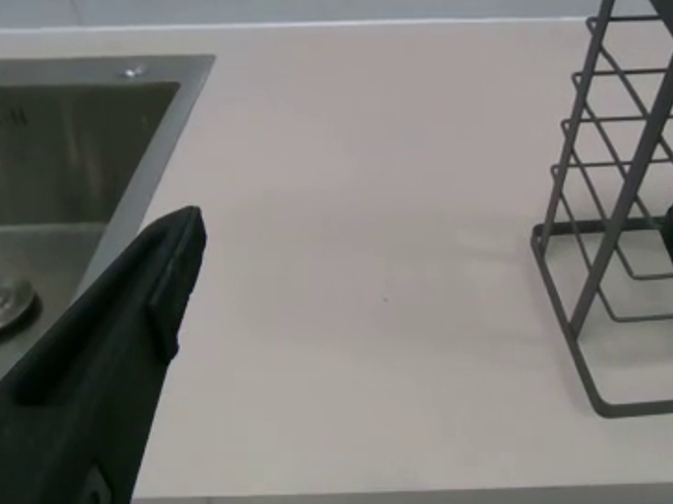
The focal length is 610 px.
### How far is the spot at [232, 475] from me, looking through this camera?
around 30.5 centimeters

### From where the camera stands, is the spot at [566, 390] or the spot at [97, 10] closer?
the spot at [566, 390]

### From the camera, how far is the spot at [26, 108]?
around 60.6 centimeters

